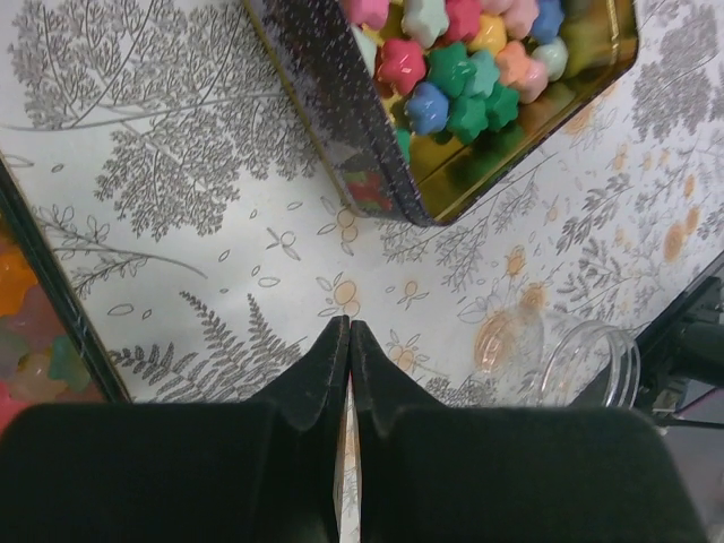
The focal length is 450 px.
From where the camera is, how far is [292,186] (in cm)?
19.5

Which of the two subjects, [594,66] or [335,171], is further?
[594,66]

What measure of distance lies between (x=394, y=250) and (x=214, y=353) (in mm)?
103

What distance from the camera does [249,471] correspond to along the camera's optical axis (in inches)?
1.21

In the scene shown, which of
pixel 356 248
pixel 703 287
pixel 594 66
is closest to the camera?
pixel 356 248

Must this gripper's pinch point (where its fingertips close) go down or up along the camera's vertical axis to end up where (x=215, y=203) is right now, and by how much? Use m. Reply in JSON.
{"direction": "up", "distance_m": 0.047}

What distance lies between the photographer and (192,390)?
0.186 metres

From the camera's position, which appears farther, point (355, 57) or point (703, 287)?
point (703, 287)

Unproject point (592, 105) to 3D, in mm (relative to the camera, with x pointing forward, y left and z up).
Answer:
(308, -168, 119)

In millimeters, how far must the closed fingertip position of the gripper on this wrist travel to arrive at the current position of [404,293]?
98

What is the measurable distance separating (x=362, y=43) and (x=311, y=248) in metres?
0.089

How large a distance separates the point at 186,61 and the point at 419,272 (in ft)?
0.492

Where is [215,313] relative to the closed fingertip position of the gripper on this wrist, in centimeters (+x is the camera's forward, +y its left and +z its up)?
(3.7, 5.6, 0.2)

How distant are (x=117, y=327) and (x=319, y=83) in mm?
118

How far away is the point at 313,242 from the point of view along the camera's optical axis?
20.6 centimetres

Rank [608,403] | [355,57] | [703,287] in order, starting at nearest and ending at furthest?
[355,57], [608,403], [703,287]

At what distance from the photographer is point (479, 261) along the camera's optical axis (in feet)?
0.889

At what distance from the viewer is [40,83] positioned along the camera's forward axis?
0.461ft

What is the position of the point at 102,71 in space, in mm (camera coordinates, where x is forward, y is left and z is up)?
(149, 85, 69)

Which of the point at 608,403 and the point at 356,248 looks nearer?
the point at 356,248

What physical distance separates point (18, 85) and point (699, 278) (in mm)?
591

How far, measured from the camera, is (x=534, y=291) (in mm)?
309

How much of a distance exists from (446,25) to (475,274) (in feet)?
0.452

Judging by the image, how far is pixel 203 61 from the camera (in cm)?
16.6

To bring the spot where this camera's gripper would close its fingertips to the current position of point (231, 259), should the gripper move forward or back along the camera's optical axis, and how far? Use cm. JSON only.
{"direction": "forward", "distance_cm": 3.6}

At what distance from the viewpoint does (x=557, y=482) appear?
0.099 feet

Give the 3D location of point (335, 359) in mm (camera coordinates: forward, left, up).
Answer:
(105, 4, -20)
